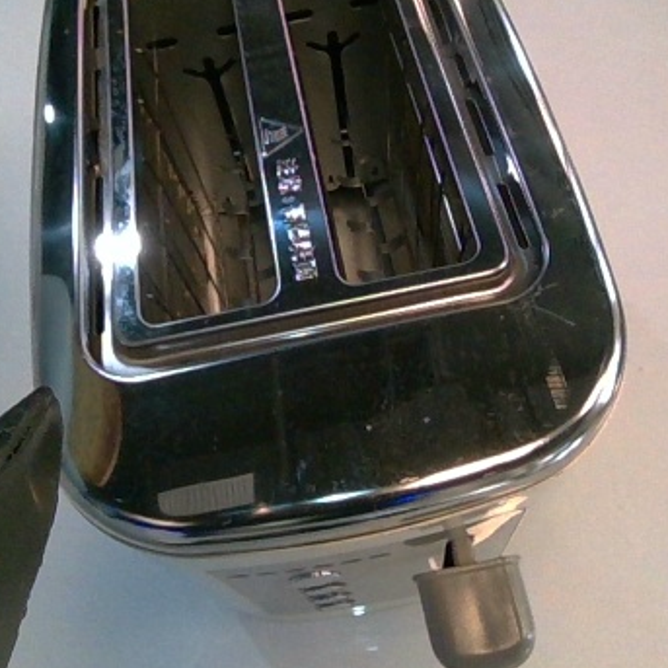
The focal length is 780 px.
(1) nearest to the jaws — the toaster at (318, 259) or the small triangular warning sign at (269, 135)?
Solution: The toaster
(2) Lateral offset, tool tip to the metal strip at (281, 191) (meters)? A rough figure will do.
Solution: 0.02 m left
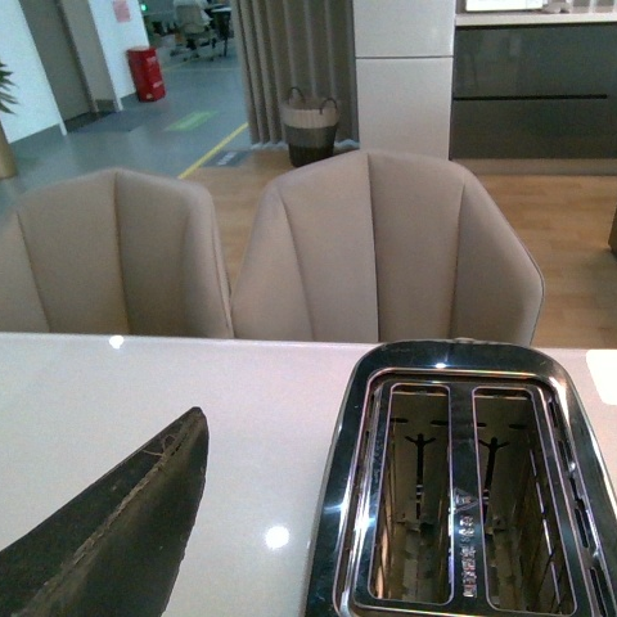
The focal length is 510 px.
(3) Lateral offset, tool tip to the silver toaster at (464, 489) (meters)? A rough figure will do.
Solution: 0.04 m right
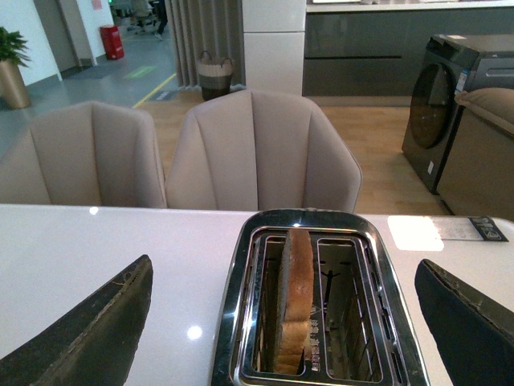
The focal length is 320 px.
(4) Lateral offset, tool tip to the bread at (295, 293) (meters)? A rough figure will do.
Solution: 0.02 m right
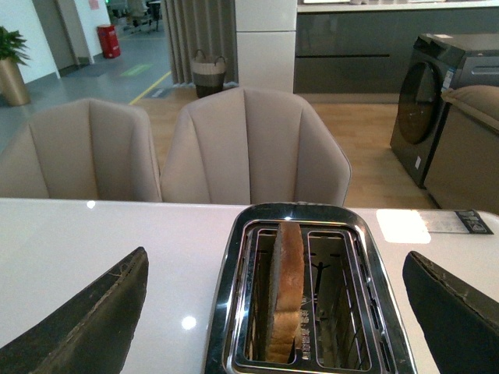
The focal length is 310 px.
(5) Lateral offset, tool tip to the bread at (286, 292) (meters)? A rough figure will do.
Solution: 0.02 m right
